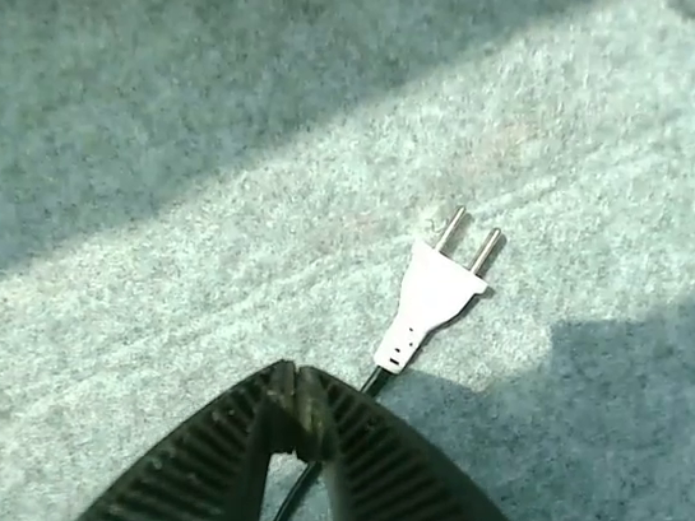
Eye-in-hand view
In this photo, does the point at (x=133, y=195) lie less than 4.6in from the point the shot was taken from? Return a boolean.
false

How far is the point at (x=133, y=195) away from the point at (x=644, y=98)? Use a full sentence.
The 3D distance between the point at (x=133, y=195) and the point at (x=644, y=98) comes to 6.1in.

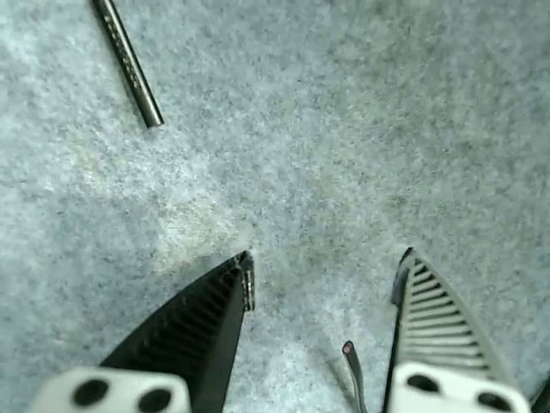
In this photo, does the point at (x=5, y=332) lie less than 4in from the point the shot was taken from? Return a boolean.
false

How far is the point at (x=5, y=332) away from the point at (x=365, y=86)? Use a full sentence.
The 3D distance between the point at (x=5, y=332) and the point at (x=365, y=86) comes to 6.2in.

